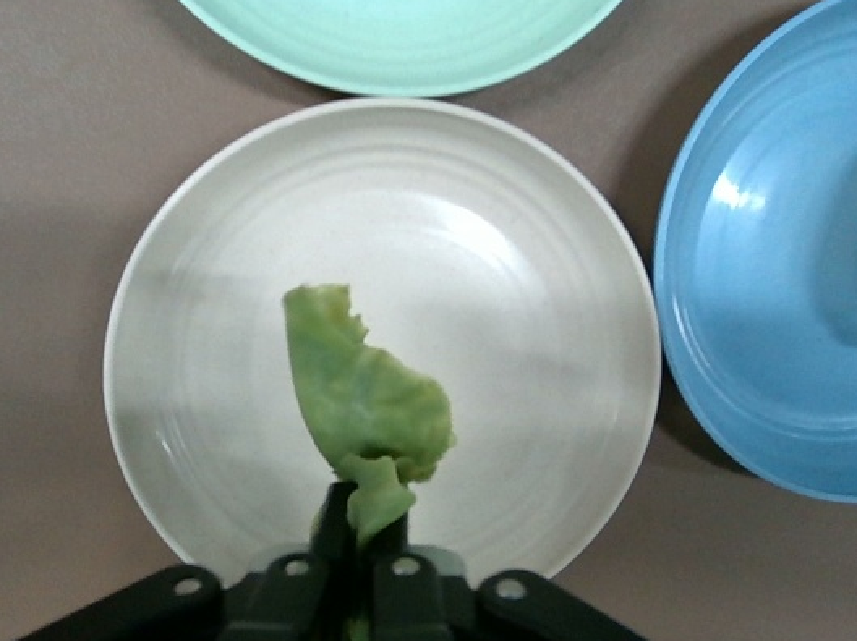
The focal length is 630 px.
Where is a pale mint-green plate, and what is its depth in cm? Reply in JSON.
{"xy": [360, 0], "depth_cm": 21.5}
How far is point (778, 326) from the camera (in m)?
0.248
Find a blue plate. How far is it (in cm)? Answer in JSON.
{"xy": [788, 360], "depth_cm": 25.1}
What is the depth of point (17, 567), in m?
0.247
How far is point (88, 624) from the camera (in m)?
0.099
